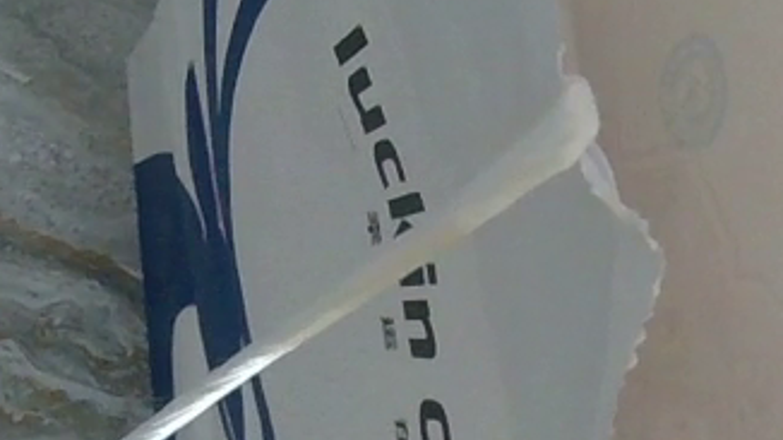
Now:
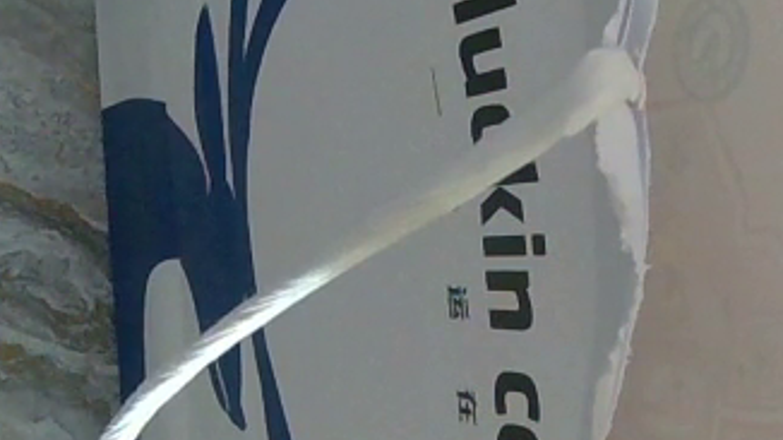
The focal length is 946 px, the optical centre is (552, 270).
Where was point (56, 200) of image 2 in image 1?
[95, 251]
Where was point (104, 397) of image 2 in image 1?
out of view
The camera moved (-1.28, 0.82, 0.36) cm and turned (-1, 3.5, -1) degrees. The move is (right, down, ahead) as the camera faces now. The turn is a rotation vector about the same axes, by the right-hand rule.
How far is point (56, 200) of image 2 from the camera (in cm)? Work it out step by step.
In image 1: (95, 251)
Lens distortion: small
Corrected for the turn = (95, 251) rotated by (1, -3.5, 1) degrees = (22, 225)
Parallax in x = 22 − 56 = -34 px
Pixels from centre = 22 − 552 = -530 px
Depth = (focal length × move right − pixels from centre × move ahead) / parallax = (946 × (-1.28) − (-530) × 0.36) / (-34) = (-1210.88 − (-190.8)) / (-34) = -1020.08 / (-34) = 30.0 cm
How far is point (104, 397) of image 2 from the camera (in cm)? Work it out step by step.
In image 1: out of view, so can't triangulate
Estimated depth ≈ 31.4 cm
